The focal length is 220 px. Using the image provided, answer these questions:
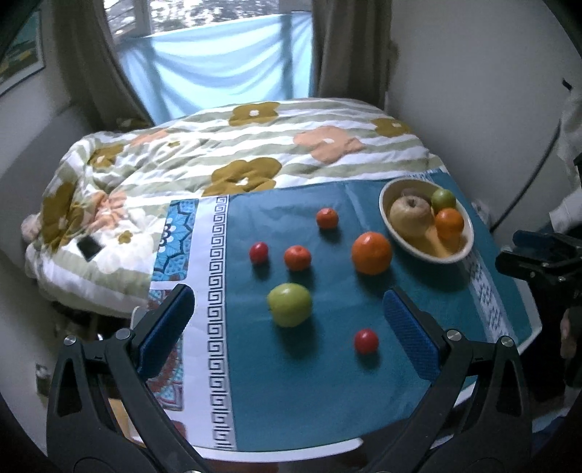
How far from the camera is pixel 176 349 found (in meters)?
0.238

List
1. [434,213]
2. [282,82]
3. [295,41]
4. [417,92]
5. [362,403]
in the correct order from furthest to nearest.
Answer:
1. [282,82]
2. [295,41]
3. [417,92]
4. [434,213]
5. [362,403]

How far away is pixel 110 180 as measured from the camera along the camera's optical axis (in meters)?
0.760

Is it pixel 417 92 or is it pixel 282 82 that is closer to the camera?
pixel 417 92

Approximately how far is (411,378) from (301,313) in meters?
0.177

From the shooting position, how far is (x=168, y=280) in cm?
30.6

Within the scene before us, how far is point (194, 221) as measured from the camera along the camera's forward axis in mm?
386

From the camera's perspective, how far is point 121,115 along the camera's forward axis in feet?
3.755

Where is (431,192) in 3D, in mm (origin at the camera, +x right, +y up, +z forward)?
(297, 62, 395)

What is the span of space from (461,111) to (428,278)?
0.950m

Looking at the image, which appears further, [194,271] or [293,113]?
[293,113]

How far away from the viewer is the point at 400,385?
19.9 centimetres

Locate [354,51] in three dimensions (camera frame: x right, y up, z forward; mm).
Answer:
(422, 1107, 1087)

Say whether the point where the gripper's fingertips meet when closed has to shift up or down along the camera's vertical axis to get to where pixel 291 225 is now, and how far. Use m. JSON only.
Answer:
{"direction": "up", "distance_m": 0.030}

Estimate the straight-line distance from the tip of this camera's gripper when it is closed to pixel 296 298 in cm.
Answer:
12.6

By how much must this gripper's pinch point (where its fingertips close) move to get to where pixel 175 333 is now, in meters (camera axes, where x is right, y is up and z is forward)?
(-0.051, -0.015, -0.049)

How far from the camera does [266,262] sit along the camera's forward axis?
1.087 feet

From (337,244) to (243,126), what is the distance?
883 millimetres

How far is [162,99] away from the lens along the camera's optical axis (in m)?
1.230

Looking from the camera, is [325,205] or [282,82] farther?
[282,82]

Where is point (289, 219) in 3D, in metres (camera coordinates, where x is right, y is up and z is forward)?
(0.001, 0.004, 0.385)

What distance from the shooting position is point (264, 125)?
1004 millimetres

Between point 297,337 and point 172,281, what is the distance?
20.5 centimetres

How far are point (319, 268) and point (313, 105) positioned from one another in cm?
105.9

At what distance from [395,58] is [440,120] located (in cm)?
55.8

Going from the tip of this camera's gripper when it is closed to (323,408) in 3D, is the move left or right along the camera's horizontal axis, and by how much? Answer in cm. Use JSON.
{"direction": "right", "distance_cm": 4.0}

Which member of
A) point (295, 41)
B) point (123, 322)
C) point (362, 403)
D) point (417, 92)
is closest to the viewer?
point (362, 403)
